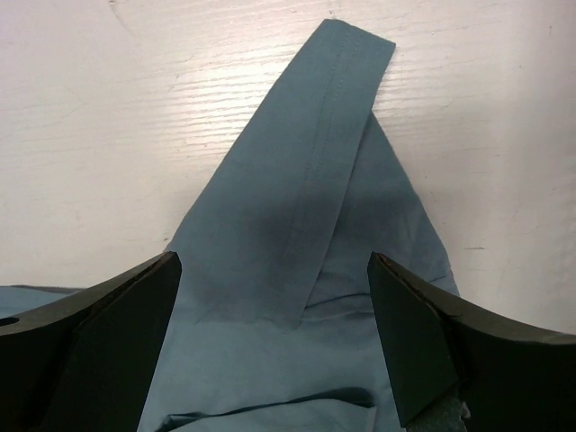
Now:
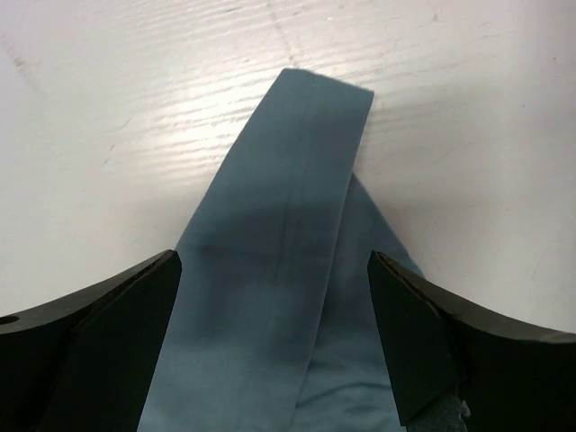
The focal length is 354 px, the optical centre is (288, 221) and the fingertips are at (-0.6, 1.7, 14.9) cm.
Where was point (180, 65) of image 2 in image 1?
[240, 12]
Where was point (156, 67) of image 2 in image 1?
[220, 12]
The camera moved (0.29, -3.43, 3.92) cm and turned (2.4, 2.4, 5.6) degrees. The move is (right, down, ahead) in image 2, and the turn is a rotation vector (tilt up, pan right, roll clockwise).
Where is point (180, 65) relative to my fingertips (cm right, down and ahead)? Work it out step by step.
Match in image 1: (240, 12)
Lens distortion: small
Without the rotation = (240, 12) rotated by (-2.4, -2.4, -5.6) degrees = (207, 36)
Disparity in y = 36 - 65 = -29 px
Pixels from centre = 36 - 221 = -185 px
Depth = (focal length * move down - pixels from centre * move ahead) / disparity = (354 * (-3.43) - (-185) * 3.92) / (-29) = (-1214.22 - (-725.2)) / (-29) = -489.02 / (-29) = 16.9 cm
Right of the camera = (x - centre x) * depth / focal length = (180 - 288) * 16.9 / 354 = -5.2 cm
Down from the camera = (y - centre y) * depth / focal length = (65 - 221) * 16.9 / 354 = -7.4 cm
Offset = (right, down, depth) - fingertips = (-5.2, -7.4, 16.9) - (-0.6, 1.7, 14.9) = (-4.6, -9.1, 2.0) cm
Would closing now pinch that exact spot? no
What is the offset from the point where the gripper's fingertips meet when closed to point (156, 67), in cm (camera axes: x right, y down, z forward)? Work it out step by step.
Match in image 1: (220, 12)
Lens distortion: small
Without the rotation = (220, 12) rotated by (-2.4, -2.4, -5.6) degrees = (187, 38)
Disparity in x = 187 - 156 = 31 px
Pixels from centre = 187 - 288 = -101 px
Depth = (focal length * move right - pixels from centre * move ahead) / disparity = (354 * 0.29 - (-101) * 3.92) / 31 = (102.66 - (-395.92)) / 31 = 498.58 / 31 = 16.1 cm
Right of the camera = (x - centre x) * depth / focal length = (156 - 288) * 16.1 / 354 = -6.0 cm
Down from the camera = (y - centre y) * depth / focal length = (67 - 221) * 16.1 / 354 = -7.0 cm
Offset = (right, down, depth) - fingertips = (-6.0, -7.0, 16.1) - (-0.6, 1.7, 14.9) = (-5.4, -8.7, 1.2) cm
Would closing now pinch that exact spot? no
